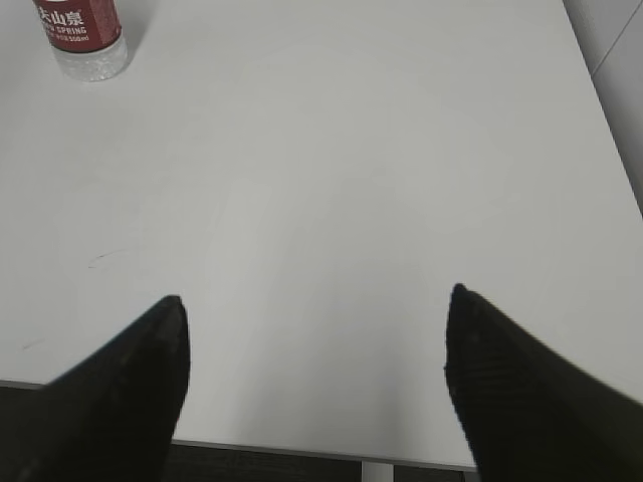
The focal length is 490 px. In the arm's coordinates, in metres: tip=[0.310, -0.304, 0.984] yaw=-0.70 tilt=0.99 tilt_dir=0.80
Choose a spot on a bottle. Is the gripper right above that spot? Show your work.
Bottle: pixel (85, 34)
Where the gripper would land: (274, 450)
Offset right in the image ≈ -0.178 m
Offset up in the image ≈ 0.329 m
Image right, in the arm's axes = (cos(yaw), sin(yaw)) = (cos(-0.70), sin(-0.70)) = (0.765, -0.644)
Image up, in the arm's axes = (-sin(yaw), cos(yaw)) = (0.644, 0.765)
Move = offset right × image right + offset up × image up = -0.178 × (0.765, -0.644) + 0.329 × (0.644, 0.765) = (0.076, 0.366) m
Goal = tip + move = (0.310, -0.304) + (0.076, 0.366) = (0.386, 0.062) m
Distance to move = √(0.076² + 0.366²) = 0.374 m
Lined up (within 0.02 m)? 0.374 ≥ 0.02, so no
